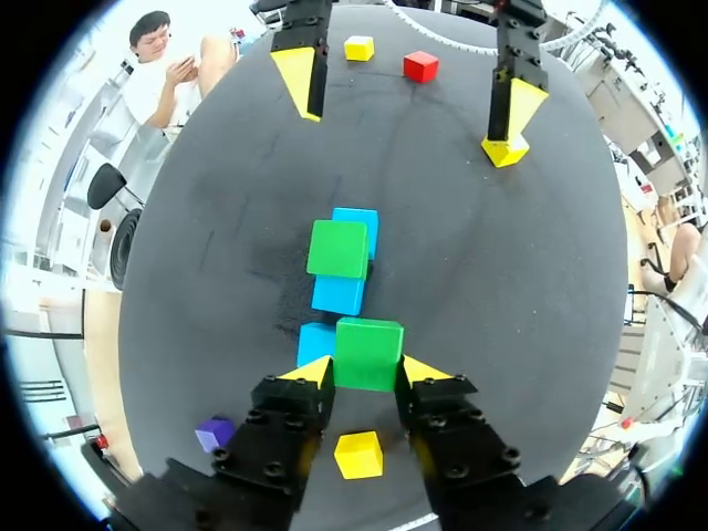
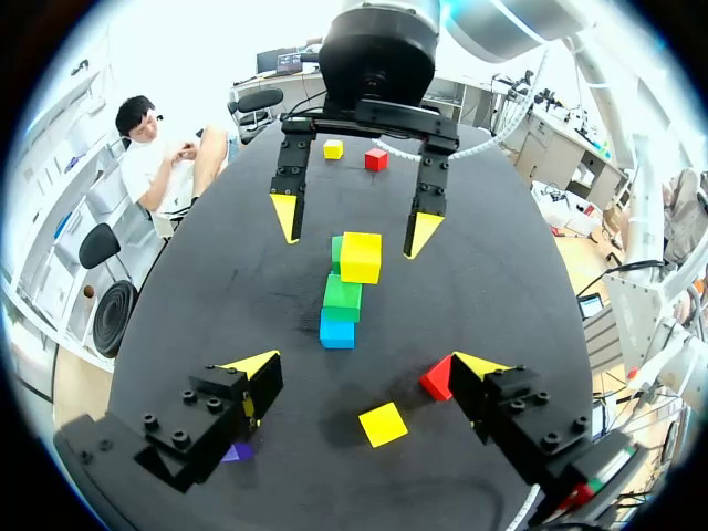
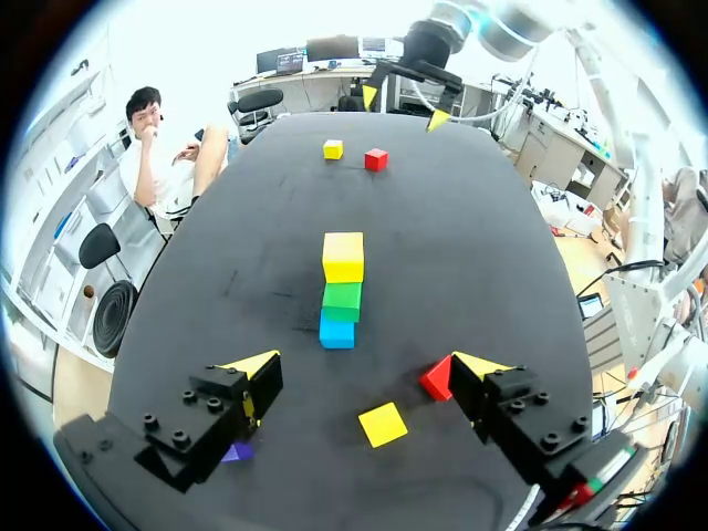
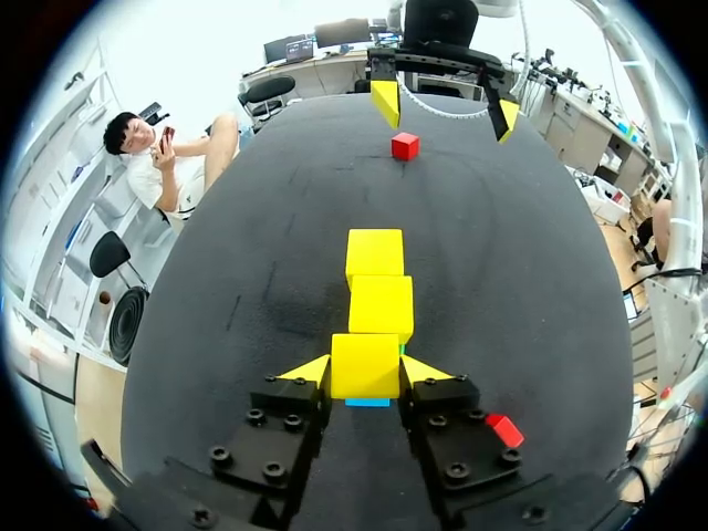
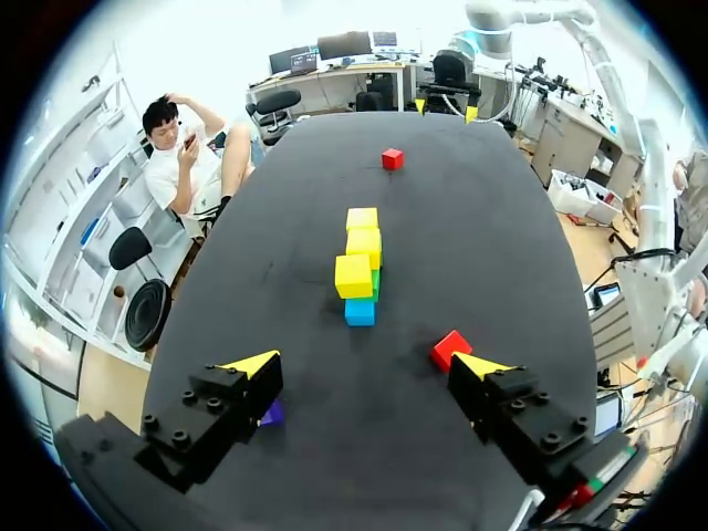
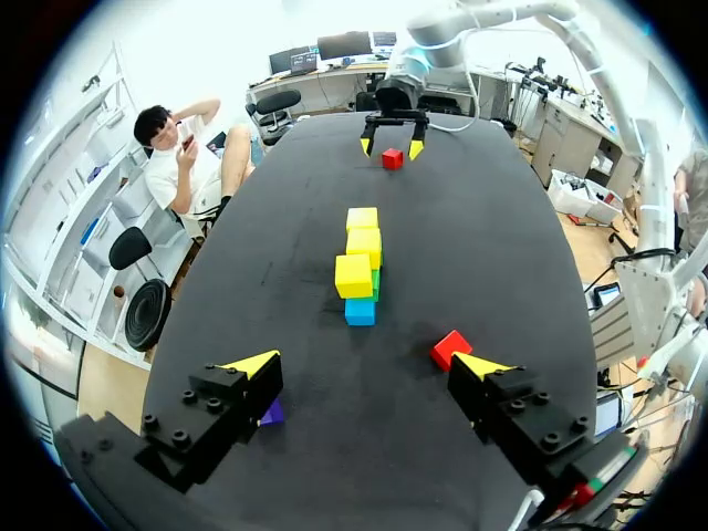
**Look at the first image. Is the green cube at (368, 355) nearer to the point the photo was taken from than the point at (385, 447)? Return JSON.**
{"value": true}

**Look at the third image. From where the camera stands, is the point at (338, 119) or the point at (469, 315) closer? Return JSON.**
{"value": "point at (469, 315)"}

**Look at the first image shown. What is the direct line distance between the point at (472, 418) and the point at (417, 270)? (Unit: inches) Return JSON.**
{"value_in": 5.1}

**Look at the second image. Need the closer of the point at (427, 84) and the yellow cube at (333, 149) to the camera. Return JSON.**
{"value": "point at (427, 84)"}

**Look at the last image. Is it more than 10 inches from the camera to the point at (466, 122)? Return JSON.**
{"value": true}

